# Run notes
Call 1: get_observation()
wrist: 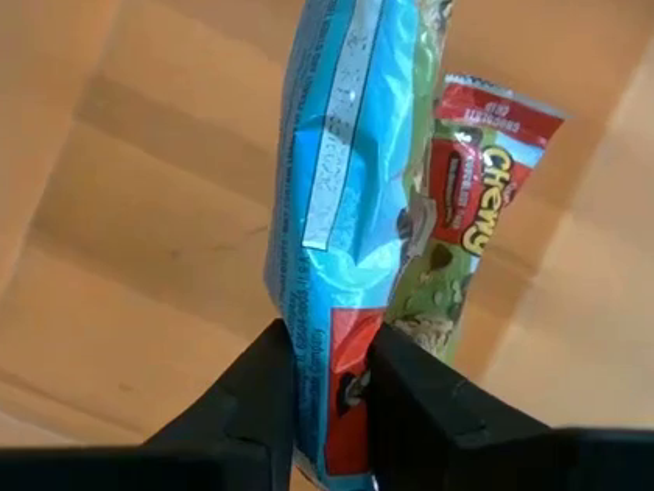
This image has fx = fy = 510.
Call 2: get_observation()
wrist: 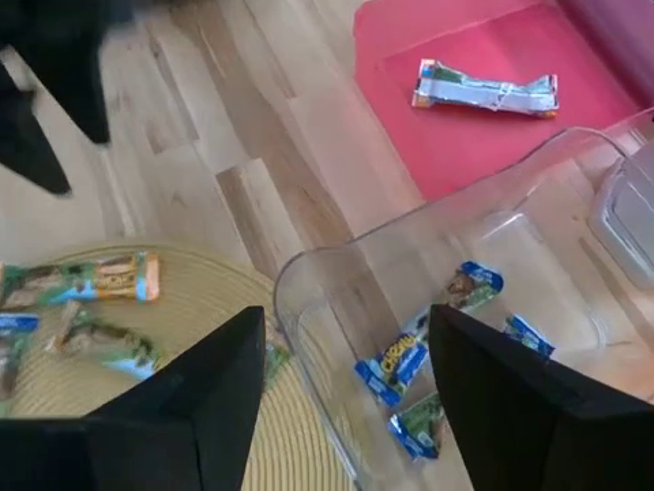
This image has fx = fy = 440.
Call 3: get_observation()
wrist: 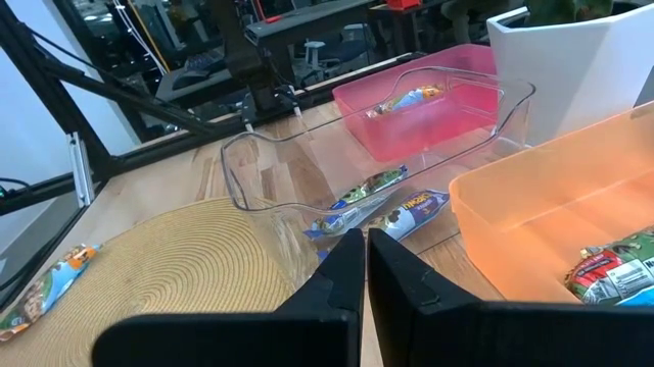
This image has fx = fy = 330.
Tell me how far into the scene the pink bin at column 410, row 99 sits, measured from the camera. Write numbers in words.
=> four hundred forty-five millimetres
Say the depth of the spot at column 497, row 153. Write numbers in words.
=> three hundred eighty-seven millimetres
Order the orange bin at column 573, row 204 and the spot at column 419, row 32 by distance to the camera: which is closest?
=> the orange bin at column 573, row 204
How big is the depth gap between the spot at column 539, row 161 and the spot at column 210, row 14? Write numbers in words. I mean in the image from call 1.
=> thirty-two millimetres
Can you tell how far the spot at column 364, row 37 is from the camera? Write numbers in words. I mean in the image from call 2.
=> four hundred one millimetres
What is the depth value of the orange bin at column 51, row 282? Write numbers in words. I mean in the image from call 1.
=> one hundred fifty-five millimetres
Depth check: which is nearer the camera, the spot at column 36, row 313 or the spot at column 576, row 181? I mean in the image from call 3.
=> the spot at column 576, row 181
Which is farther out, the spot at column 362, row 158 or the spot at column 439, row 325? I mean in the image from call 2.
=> the spot at column 362, row 158
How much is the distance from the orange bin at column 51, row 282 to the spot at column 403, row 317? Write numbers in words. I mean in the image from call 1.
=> one hundred fourteen millimetres
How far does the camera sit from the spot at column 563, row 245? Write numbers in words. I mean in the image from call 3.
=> two hundred fifty-nine millimetres
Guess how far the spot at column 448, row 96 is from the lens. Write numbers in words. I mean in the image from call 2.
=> four hundred thirteen millimetres
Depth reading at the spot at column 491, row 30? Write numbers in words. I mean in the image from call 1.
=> one hundred seventy-six millimetres
